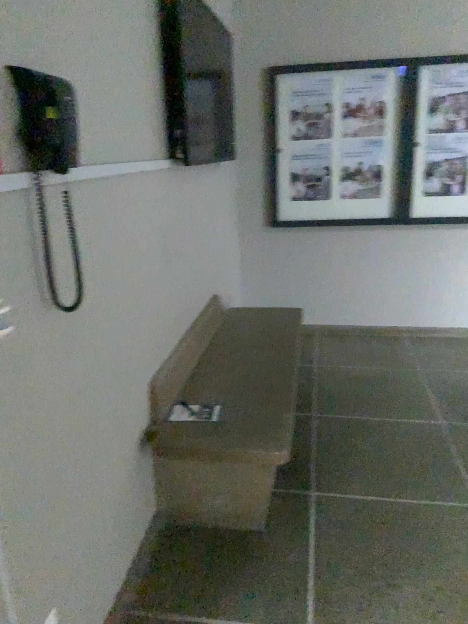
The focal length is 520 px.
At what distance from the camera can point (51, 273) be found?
1277 millimetres

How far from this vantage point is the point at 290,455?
100 inches

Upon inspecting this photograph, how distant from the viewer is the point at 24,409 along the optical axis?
3.83ft

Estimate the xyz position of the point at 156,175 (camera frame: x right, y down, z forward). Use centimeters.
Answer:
(-31, -52, 210)

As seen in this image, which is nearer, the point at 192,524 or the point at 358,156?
the point at 192,524

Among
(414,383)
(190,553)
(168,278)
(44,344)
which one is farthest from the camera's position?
(414,383)

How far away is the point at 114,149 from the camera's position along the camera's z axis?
1.68 meters

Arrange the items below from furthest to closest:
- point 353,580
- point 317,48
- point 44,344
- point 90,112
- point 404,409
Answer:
1. point 317,48
2. point 404,409
3. point 353,580
4. point 90,112
5. point 44,344

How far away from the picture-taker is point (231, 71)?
373cm

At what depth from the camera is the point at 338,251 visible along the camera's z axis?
4027 millimetres

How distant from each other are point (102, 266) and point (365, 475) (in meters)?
1.56

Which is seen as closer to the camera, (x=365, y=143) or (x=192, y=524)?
(x=192, y=524)

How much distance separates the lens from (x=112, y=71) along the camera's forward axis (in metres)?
1.63

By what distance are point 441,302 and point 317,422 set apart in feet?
5.71

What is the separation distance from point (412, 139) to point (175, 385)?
8.52 feet

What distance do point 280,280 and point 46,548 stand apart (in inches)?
122

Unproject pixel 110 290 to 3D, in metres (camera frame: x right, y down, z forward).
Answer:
(-0.39, -0.05, 1.65)

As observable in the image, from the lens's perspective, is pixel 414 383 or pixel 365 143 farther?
pixel 365 143

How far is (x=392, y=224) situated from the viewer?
3.90 metres

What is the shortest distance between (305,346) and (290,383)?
1.63 meters

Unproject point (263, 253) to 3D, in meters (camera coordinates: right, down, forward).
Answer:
(0.24, -0.41, 4.11)

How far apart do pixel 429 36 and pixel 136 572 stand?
3.63 m

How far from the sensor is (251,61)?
3.71 metres
